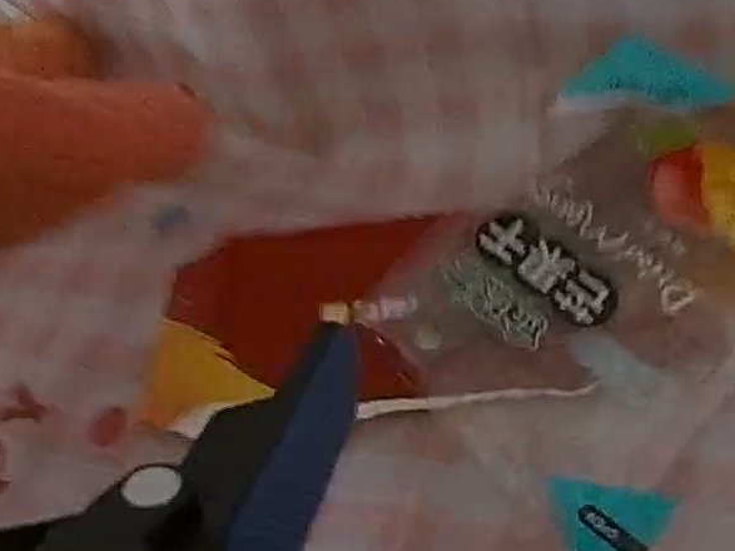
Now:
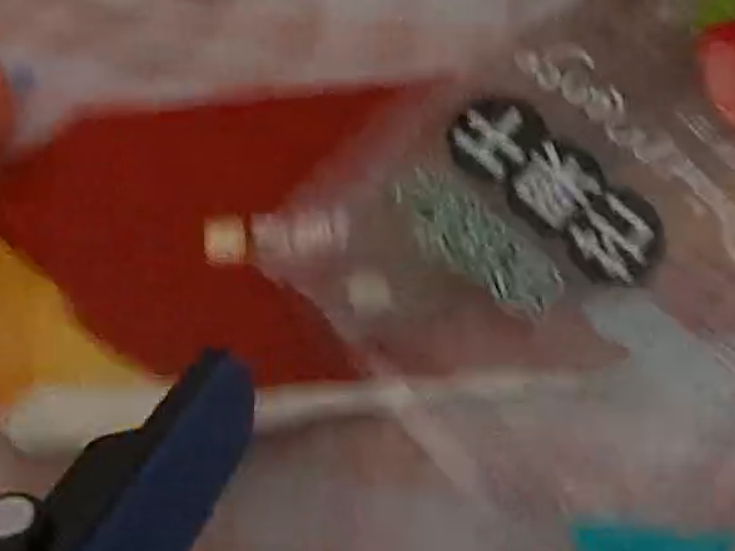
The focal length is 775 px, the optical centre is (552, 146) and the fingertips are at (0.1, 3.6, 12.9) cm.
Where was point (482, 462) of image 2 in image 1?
[494, 443]
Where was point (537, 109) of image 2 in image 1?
[534, 219]
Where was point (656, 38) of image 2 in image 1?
[621, 165]
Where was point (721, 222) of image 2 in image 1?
[660, 285]
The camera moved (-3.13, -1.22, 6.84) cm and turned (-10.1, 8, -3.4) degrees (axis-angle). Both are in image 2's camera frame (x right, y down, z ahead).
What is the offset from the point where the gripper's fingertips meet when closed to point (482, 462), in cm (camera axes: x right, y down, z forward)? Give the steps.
Match in image 1: (494, 443)
Lens distortion: significant, but it mostly cancels in the depth
Without the rotation = (494, 443) rotated by (10.1, -8, 3.4) degrees = (376, 292)
Parallax in y = 292 − 462 = -170 px
Pixels from centre = 292 − 146 = 146 px
Depth = (focal length × move down − pixels from centre × move ahead) ÷ parallax = (775 × (-1.22) − 146 × 6.84) ÷ (-170) = (-945.5 − 998.64) ÷ (-170) = -1944.14 ÷ (-170) = 11.4 cm
Right of the camera ≈ -1.1 cm
Down from the camera ≈ 5.0 cm
From the fingertips = (right, down, depth) − fingertips = (-1.1, 5.0, 11.4) − (0.1, 3.6, 12.9) = (-1.2, 1.4, -1.5) cm
If I closed now, would that point be between the fingertips? yes
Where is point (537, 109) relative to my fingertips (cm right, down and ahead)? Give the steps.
Match in image 1: (534, 219)
Lens distortion: small
Without the rotation = (534, 219) rotated by (10.1, -8, 3.4) degrees = (424, 77)
Parallax in x = 424 − 537 = -113 px
Pixels from centre = 424 − 552 = -128 px
Depth = (focal length × move right − pixels from centre × move ahead) ÷ parallax = (775 × (-3.13) − (-128) × 6.84) ÷ (-113) = (-2425.75 − (-875.52)) ÷ (-113) = -1550.23 ÷ (-113) = 13.7 cm
Right of the camera = (x − centre x) × depth ÷ focal length = (537 − 552) × 13.7 ÷ 775 = -0.3 cm
Down from the camera = (y − centre y) × depth ÷ focal length = (109 − 146) × 13.7 ÷ 775 = -0.7 cm
From the fingertips = (right, down, depth) − fingertips = (-0.3, -0.7, 13.7) − (0.1, 3.6, 12.9) = (-0.4, -4.3, 0.8) cm
If I closed now, would that point be between the fingertips? no
